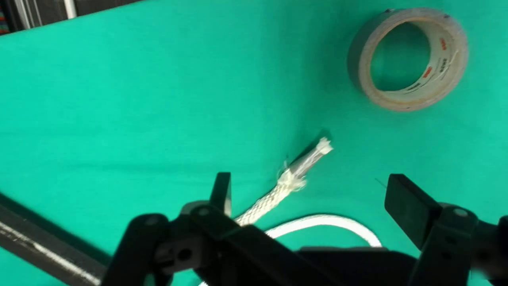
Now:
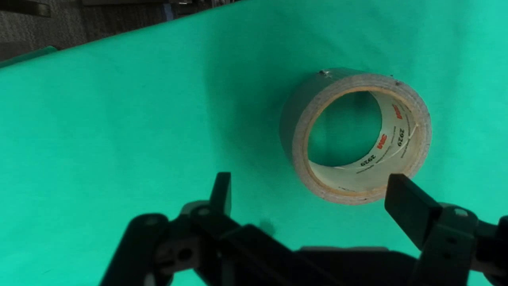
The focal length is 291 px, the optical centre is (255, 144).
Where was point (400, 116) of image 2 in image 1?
[444, 48]
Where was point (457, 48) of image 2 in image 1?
out of view
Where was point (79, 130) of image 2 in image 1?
[203, 46]
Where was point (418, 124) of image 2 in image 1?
[458, 51]
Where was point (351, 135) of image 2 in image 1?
[403, 66]
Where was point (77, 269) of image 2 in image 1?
[187, 151]
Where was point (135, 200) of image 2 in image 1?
[234, 102]
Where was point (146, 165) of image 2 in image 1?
[245, 77]
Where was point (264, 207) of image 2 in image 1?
[327, 119]
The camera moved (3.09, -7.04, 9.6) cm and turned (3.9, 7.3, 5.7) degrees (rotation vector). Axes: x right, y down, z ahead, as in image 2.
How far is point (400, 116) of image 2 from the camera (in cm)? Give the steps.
In image 1: (444, 48)
Lens distortion: small
With the camera's turn undone = (444, 48) rotated by (-3.9, -7.3, -5.7) degrees = (384, 60)
Parallax in y = 60 - 116 = -56 px
Pixels from centre = 60 - 144 = -84 px
Depth = (focal length * move down - pixels from centre * move ahead) / parallax = (291 * (-7.04) - (-84) * 9.6) / (-56) = (-2048.64 - (-806.4)) / (-56) = -1242.24 / (-56) = 22.2 cm
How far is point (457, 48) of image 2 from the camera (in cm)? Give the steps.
In image 1: out of view, so can't triangulate
Depth: about 24.2 cm
